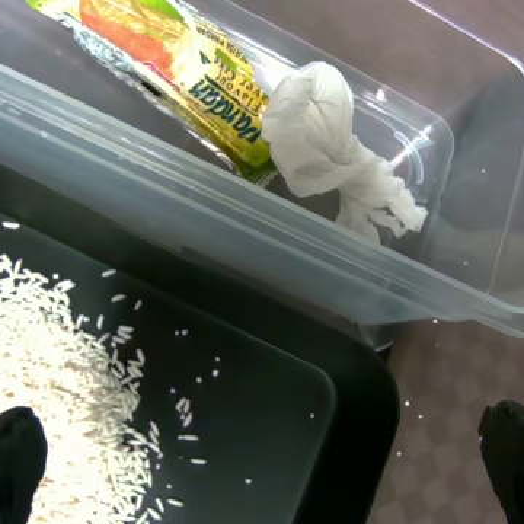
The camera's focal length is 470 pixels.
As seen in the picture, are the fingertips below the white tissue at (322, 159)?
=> Yep.
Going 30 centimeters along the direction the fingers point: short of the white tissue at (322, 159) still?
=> Nope.
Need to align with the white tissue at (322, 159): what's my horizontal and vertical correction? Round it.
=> 3 centimeters to the right; 3 centimeters up.
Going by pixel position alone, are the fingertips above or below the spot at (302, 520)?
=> Above.
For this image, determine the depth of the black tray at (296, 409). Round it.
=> 22 centimeters.
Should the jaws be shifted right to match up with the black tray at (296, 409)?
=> Yep.
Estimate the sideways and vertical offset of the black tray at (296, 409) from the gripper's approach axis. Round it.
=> 2 centimeters to the right; 8 centimeters down.
